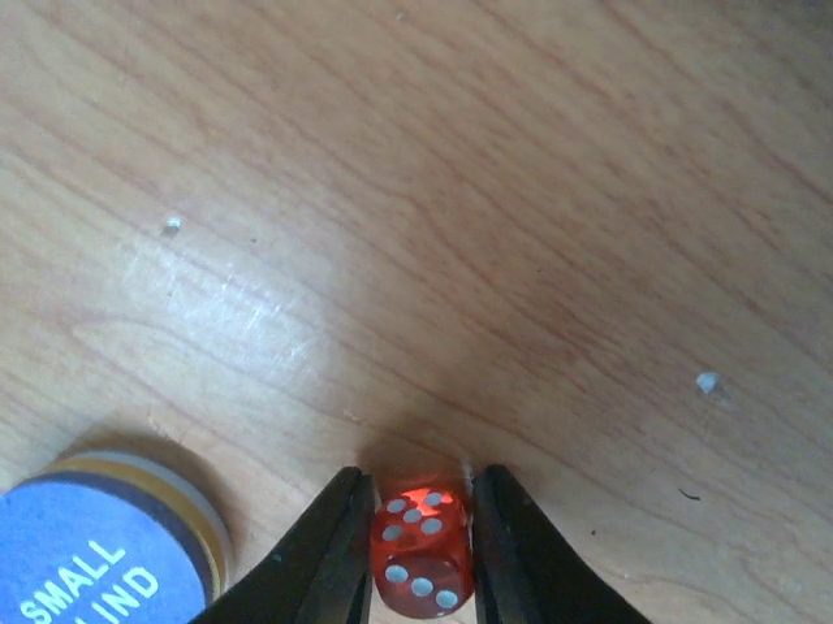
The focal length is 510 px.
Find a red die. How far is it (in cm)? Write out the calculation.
Location: (423, 553)
Edges: (371, 547), (469, 544)
Span in pixels = √((469 - 371)² + (547 - 544)²) = 98 px
Real span ≈ 1.6 cm
Depth = focal length · real span / span in pixels = 510 · 1.6 / 98 = 8.3 cm
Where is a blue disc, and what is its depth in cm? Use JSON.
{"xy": [98, 560], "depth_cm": 9.4}
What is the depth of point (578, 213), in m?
0.080
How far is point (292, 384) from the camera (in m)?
0.093
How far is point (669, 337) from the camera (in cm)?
8.4
